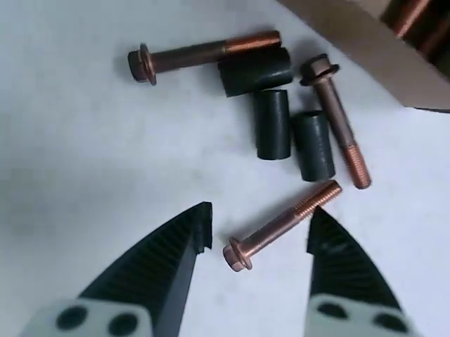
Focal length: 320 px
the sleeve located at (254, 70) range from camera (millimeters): 149
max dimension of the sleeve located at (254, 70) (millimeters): 33
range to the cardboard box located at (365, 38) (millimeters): 127
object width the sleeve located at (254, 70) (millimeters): 20
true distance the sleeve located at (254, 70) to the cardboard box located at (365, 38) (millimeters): 48
